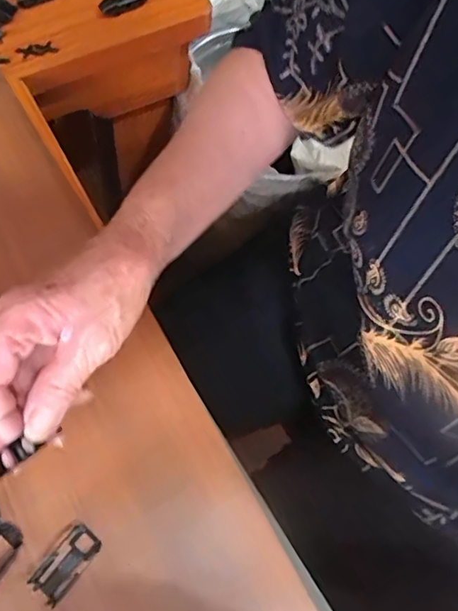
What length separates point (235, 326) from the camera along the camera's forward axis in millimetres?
521

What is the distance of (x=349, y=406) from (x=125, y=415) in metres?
0.170

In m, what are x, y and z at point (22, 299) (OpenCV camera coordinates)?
(-0.103, -0.003, 0.253)

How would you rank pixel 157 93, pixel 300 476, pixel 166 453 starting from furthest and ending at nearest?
pixel 157 93 > pixel 300 476 > pixel 166 453

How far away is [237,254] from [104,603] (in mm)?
324

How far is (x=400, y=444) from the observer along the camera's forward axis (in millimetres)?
392

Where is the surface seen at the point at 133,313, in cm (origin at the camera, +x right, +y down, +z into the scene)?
(-5.1, 0.4, 27.7)

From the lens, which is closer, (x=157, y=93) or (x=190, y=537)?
(x=190, y=537)

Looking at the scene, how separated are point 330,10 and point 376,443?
291 mm

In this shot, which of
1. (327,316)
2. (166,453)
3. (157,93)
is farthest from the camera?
(157,93)

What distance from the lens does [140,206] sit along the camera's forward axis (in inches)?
11.78

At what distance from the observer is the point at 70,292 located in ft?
0.856

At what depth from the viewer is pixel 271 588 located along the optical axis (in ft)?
1.024

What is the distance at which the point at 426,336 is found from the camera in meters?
0.310

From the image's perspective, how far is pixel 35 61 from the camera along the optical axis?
478mm

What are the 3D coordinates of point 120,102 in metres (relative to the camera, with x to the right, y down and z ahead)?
(-0.127, -0.238, 0.598)

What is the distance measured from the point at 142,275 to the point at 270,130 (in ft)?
0.517

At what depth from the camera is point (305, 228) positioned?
0.473 m

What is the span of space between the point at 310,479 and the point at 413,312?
262 mm

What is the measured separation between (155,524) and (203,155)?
0.226 metres

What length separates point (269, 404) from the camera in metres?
0.545

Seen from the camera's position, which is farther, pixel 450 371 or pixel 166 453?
pixel 166 453

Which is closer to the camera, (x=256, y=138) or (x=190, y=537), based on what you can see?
(x=190, y=537)
